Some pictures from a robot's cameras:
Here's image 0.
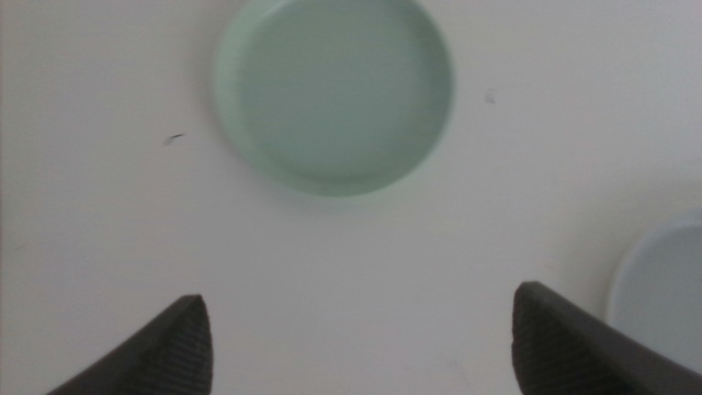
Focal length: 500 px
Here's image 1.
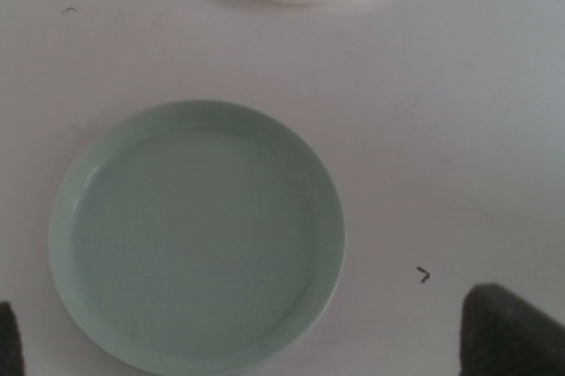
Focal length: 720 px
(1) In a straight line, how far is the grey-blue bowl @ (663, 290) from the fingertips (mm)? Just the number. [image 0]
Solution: 324
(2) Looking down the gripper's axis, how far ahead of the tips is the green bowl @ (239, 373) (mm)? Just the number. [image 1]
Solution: 259
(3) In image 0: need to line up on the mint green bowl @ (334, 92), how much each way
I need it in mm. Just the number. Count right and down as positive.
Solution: [-16, 0]
